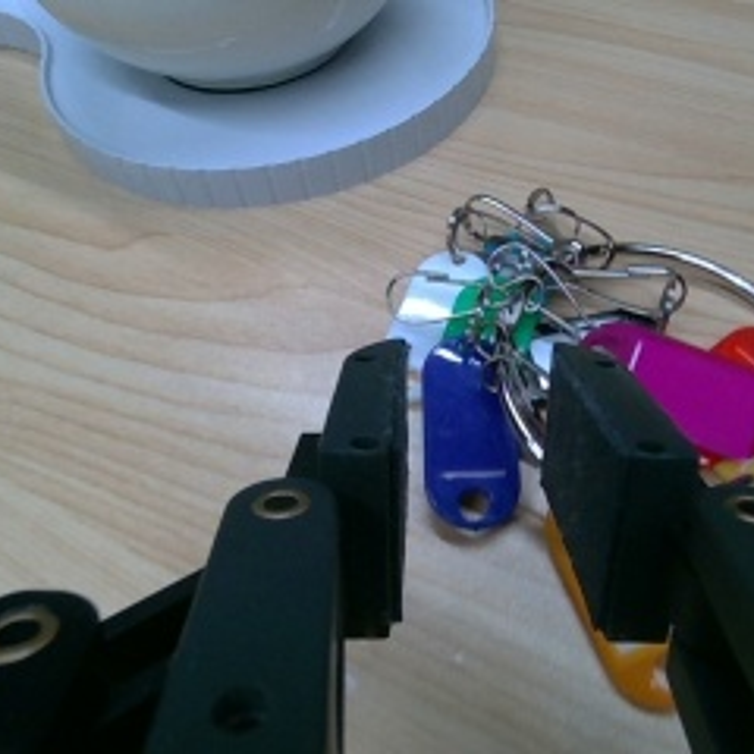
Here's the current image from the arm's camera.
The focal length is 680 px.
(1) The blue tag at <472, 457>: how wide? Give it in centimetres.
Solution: Close to 1.9 centimetres.
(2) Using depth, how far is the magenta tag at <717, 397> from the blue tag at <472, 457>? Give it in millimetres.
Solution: About 57 millimetres apart.
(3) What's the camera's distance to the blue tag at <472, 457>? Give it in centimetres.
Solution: Estimated at 15.2 centimetres.
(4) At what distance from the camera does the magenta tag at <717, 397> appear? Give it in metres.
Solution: That's 0.154 metres.
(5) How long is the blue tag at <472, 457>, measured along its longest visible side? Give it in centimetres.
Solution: Approximately 4.6 centimetres.
